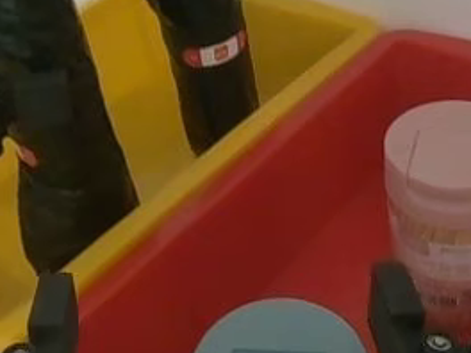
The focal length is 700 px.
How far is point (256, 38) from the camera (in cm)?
39.8
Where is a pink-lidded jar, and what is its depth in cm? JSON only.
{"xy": [455, 155], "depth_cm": 24.3}
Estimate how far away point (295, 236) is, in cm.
31.5
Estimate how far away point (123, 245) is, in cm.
25.4
